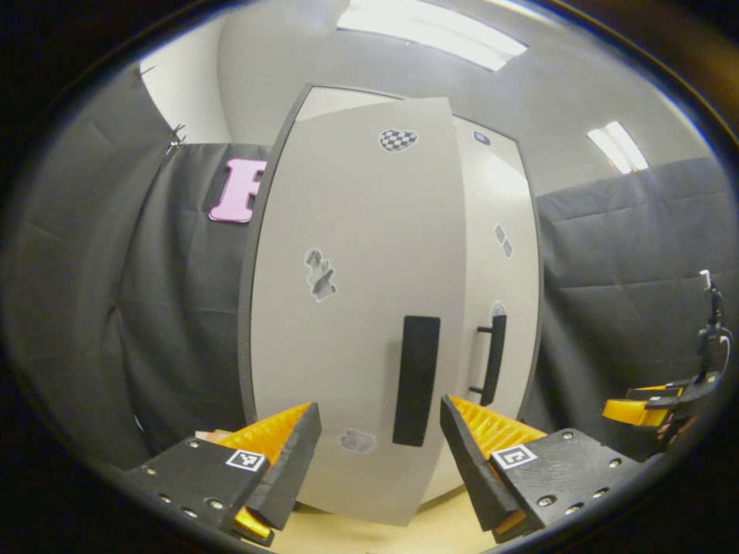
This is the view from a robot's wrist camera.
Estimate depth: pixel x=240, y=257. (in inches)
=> 29.9in
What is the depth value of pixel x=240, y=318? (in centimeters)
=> 31.2cm
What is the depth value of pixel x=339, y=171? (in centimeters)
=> 29.9cm
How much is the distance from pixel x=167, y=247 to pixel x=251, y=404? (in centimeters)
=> 74.2cm
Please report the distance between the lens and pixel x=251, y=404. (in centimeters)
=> 29.6cm
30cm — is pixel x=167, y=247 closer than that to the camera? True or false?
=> false
